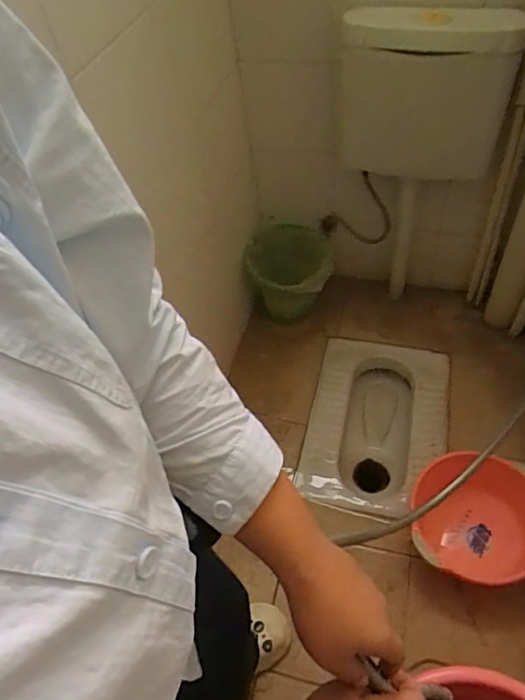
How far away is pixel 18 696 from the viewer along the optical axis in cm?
16.3

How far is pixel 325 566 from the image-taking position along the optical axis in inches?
13.61

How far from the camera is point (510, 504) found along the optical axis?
1.12 metres

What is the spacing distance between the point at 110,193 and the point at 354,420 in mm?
1324

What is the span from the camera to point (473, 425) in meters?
1.29

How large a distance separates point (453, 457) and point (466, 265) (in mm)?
601

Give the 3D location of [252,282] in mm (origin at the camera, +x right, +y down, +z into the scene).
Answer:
(-28, -194, 1423)

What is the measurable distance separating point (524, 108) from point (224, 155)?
749 millimetres

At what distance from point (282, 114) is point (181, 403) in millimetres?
1084

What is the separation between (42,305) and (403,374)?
1349 millimetres

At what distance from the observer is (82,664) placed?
0.607ft

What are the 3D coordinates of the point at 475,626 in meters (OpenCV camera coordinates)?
(0.451, 0.581, 1.068)

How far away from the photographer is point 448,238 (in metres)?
1.43

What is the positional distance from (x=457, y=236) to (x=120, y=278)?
1.35m

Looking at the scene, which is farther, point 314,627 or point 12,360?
point 314,627

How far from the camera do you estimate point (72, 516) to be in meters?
0.19

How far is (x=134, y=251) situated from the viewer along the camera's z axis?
263 millimetres

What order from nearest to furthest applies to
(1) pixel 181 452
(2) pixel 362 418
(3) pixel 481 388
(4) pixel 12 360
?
(4) pixel 12 360
(1) pixel 181 452
(3) pixel 481 388
(2) pixel 362 418

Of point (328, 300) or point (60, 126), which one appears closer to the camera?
point (60, 126)

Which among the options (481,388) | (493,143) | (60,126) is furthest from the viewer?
(481,388)

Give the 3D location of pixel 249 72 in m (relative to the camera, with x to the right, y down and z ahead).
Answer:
(-0.030, -0.661, 1.161)

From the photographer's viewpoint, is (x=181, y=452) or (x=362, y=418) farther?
(x=362, y=418)

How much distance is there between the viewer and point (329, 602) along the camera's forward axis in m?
0.34
